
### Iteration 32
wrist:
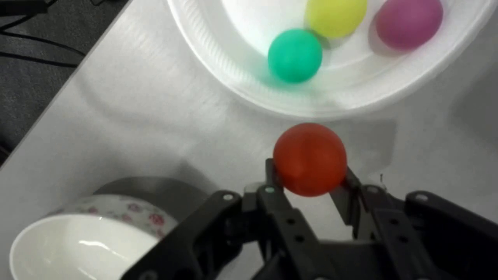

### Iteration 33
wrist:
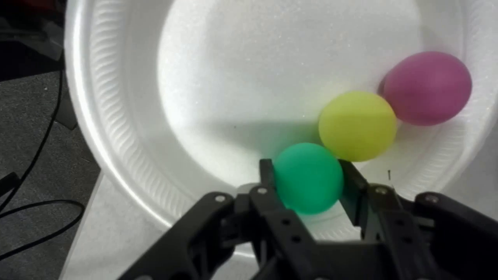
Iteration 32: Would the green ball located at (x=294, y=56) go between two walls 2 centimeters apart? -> No.
